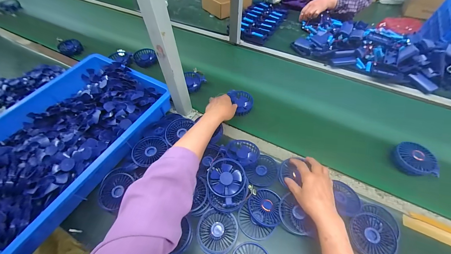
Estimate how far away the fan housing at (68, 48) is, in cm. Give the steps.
Opposite edges: (57, 47), (83, 47)
Real span ≈ 11.4 cm
Span in the image = 83 - 57 = 26 px
Focal length ≈ 200 px
Depth = focal length × real span / span in the image = 200 × 11.4 / 26 = 87.7 cm
